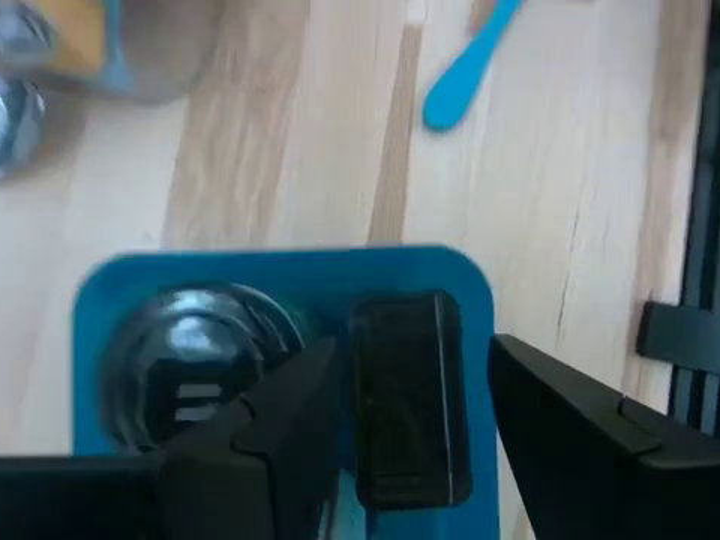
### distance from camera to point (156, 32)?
Approximately 8.2 inches

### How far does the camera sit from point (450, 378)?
Approximately 4.3 inches

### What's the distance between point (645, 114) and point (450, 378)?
Approximately 7.3 inches

